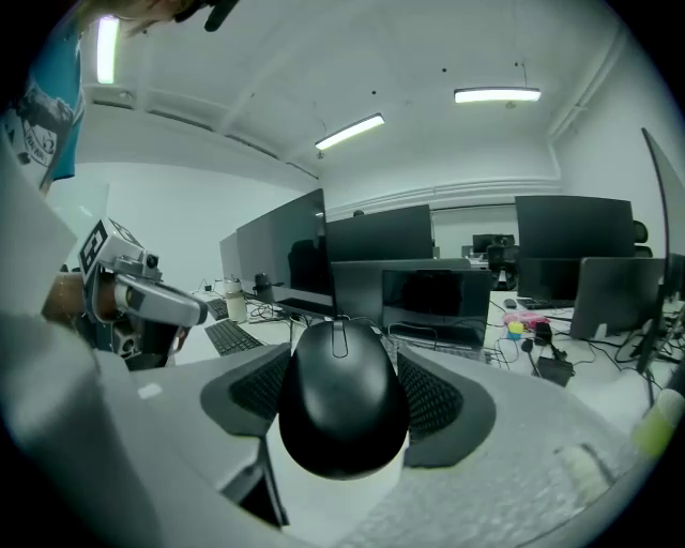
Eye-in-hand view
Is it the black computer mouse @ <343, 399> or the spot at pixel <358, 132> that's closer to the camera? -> The black computer mouse @ <343, 399>.
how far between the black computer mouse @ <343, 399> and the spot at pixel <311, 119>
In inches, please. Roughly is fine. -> 131 inches.
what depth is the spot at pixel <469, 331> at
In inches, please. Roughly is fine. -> 14 inches.
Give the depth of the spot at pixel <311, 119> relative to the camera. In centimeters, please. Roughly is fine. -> 212 centimeters.
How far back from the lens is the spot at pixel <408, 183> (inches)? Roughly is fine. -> 106 inches.
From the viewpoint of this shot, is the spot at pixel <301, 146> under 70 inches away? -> No.
